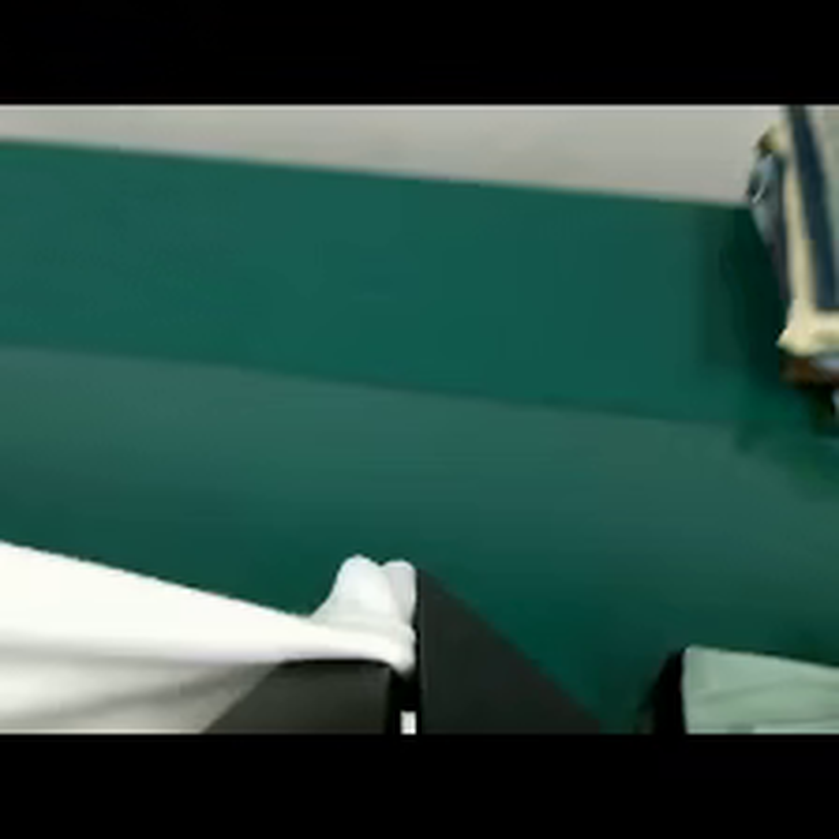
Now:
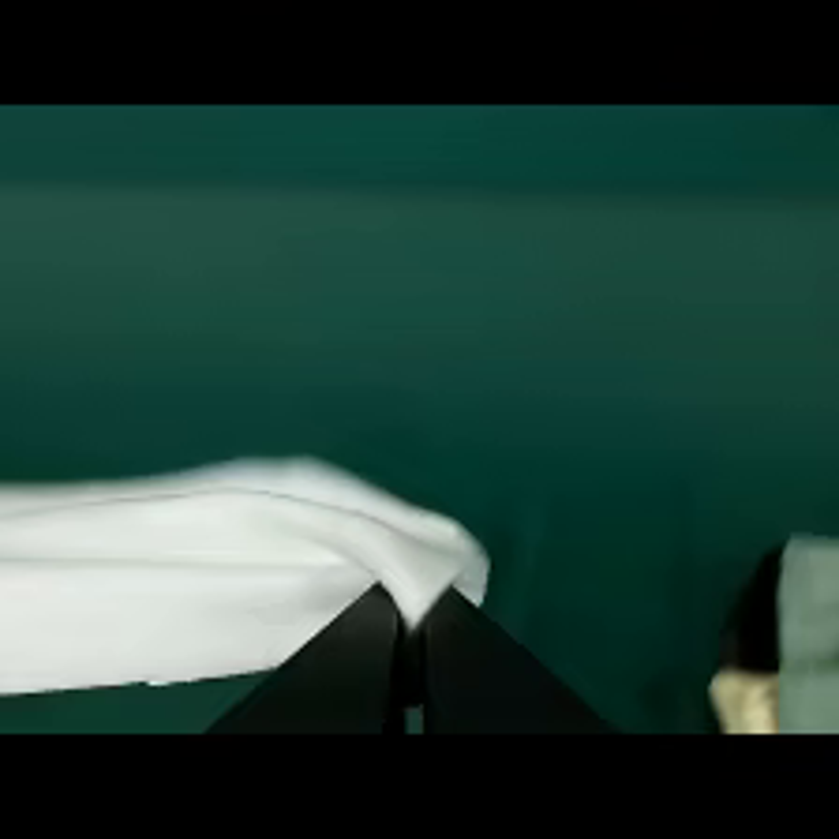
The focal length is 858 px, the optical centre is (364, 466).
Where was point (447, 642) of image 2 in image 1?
on the gripper
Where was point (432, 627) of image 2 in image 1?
on the gripper
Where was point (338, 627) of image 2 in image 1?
on the gripper
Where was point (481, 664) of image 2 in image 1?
on the gripper
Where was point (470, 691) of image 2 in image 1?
on the gripper
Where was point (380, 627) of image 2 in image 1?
on the gripper
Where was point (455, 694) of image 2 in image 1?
on the gripper
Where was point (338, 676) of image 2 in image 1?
on the gripper
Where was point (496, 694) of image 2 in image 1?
on the gripper
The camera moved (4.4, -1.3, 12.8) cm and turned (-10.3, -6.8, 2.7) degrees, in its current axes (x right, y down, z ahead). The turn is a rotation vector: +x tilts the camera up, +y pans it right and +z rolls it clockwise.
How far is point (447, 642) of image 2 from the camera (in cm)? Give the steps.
In image 1: it moves with the camera, so can't triangulate
Depth: about 13.1 cm
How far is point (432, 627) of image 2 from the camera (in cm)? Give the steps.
In image 1: it moves with the camera, so can't triangulate
Depth: about 13.7 cm
